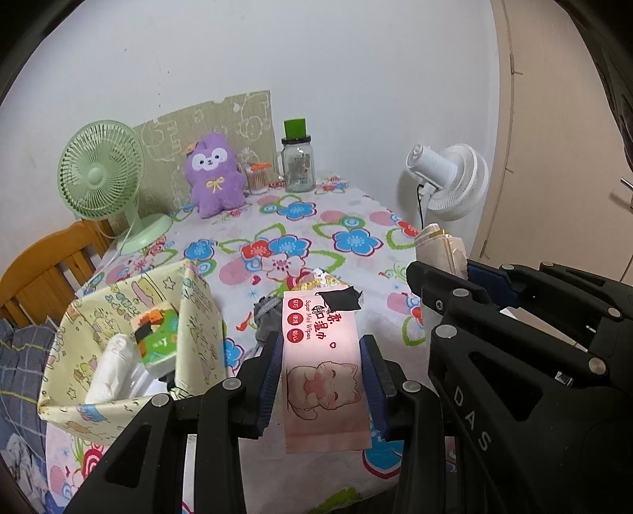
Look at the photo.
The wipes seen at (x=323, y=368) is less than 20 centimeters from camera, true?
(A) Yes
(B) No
A
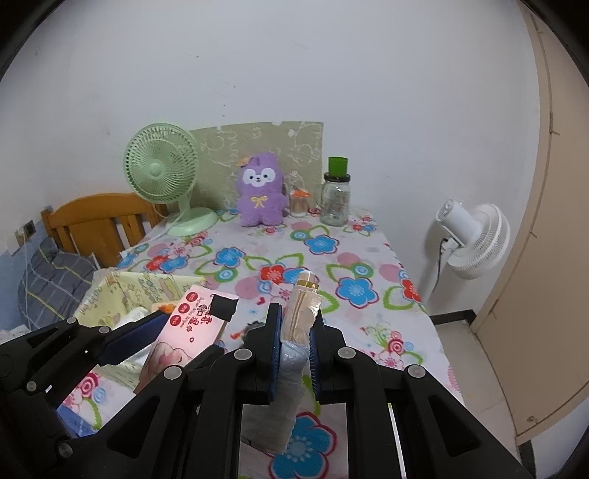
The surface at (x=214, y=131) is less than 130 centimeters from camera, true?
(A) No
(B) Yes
B
